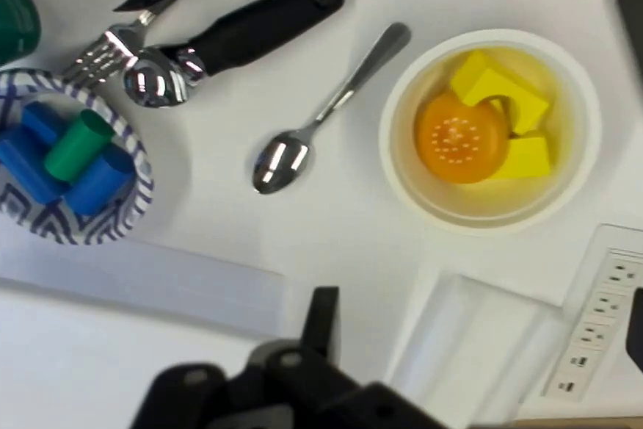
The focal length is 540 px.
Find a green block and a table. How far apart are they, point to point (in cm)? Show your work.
Green block: at (79, 145), depth ≈ 42.7 cm
Table: at (201, 201), depth ≈ 48.8 cm
Gap in the image plane ≈ 8.5 cm
Depth gap = 48.8 - 42.7 = 6.1 cm
Total distance = √(gap in the image plane² + depth gap²) = √(8.5² + 6.1²) = 10.5 cm
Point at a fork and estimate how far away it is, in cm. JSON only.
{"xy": [120, 42], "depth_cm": 40.1}
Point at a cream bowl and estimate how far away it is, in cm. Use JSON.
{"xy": [584, 135], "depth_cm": 40.1}
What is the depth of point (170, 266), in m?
0.532
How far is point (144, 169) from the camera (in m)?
0.432
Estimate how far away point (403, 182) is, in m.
0.430
